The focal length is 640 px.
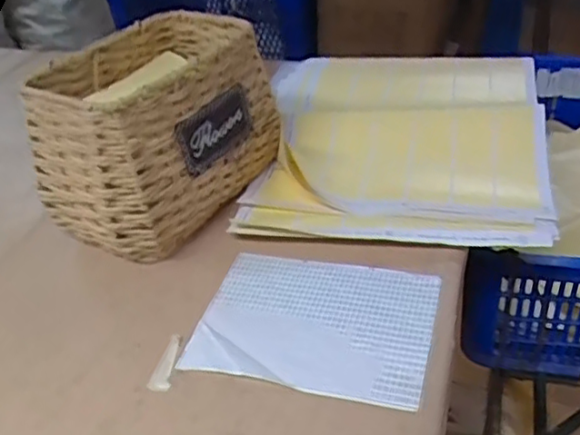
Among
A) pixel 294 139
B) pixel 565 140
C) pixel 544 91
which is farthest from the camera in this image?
pixel 544 91

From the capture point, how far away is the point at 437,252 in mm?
619

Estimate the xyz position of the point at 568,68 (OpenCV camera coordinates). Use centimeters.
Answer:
(51.3, -27.5, 116.2)

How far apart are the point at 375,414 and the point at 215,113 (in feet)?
1.076

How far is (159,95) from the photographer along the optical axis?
0.581 metres

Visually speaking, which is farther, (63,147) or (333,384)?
(63,147)

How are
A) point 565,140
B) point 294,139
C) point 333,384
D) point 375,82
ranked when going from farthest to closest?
point 565,140, point 375,82, point 294,139, point 333,384

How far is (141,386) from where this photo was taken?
523 millimetres

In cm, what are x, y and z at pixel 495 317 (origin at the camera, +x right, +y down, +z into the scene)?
(25.9, 12.7, 80.1)

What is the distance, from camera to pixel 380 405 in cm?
48.8

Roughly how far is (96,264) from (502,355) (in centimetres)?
51.1

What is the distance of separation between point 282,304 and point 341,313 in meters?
0.056

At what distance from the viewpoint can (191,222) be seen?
2.143ft

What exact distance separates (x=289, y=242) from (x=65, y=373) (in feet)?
0.773

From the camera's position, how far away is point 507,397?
1370 mm

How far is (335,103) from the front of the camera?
878mm

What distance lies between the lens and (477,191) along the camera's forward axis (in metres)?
0.654

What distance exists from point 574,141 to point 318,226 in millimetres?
656

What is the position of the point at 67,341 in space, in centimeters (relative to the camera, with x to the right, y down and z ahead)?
(-19.4, 10.8, 57.5)

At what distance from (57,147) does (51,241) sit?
0.115m

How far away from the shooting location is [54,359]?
0.561 meters

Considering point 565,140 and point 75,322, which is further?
point 565,140
